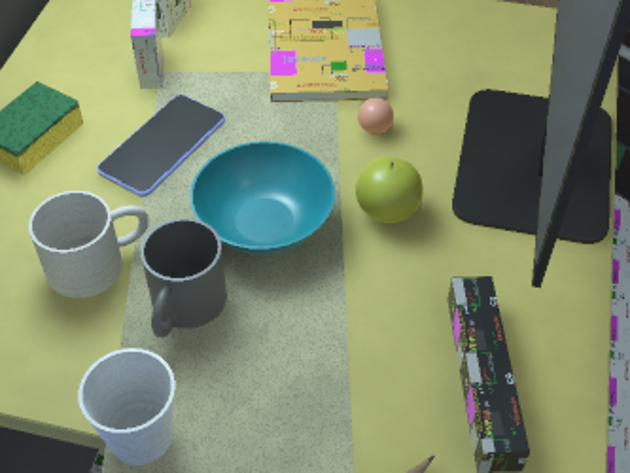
Q1. Depth reading at point [248, 118]? Tell me briefly.
A1. It's 1093 mm away.

Q2. Not the pixel distance, the real one: how far is the phone at [161, 144] from the box at [487, 377]? Tell me briefly.
A2. The distance is about 469 mm.

Q3. What's the range from the camera to point [525, 19]? Tell me briefly.
A3. 1222 mm.

Q4. depth from camera for point [280, 445]
Tell me briefly.
A4. Estimated at 818 mm.

